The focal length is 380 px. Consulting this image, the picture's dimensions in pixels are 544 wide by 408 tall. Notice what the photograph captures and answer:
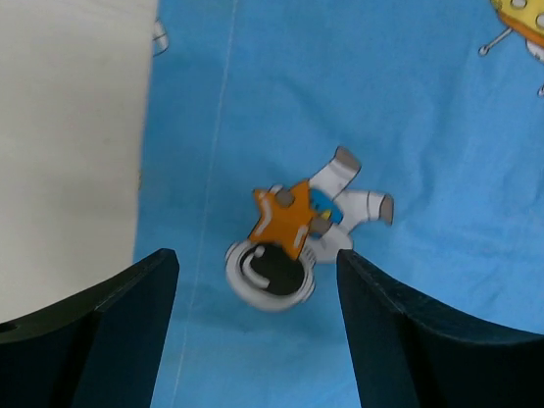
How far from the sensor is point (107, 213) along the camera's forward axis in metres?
0.16

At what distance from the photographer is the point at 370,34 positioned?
0.453 feet

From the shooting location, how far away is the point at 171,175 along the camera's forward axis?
0.15 m

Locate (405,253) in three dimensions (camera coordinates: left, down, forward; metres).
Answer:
(-0.055, 0.020, 0.157)

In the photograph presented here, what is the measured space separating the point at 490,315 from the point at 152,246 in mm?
147

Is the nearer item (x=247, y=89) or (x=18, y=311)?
(x=247, y=89)

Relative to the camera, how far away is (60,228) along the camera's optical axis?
16.4 cm

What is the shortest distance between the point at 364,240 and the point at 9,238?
0.15m

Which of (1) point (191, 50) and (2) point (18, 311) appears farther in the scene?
(2) point (18, 311)

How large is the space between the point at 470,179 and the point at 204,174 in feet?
0.34

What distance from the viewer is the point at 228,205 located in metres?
0.16

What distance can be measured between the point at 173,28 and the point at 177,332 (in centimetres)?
12.7

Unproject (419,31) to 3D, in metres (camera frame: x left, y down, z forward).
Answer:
(-0.052, -0.061, 0.137)

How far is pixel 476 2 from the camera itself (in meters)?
0.13

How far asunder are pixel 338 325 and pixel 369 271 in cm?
6.2

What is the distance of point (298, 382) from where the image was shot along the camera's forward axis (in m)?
0.17

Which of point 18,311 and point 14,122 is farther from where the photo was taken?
point 18,311

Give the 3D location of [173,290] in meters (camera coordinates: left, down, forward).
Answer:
(0.037, 0.033, 0.143)

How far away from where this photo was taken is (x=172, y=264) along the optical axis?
14.3cm

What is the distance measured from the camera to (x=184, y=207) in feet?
0.52

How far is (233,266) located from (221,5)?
0.331 ft
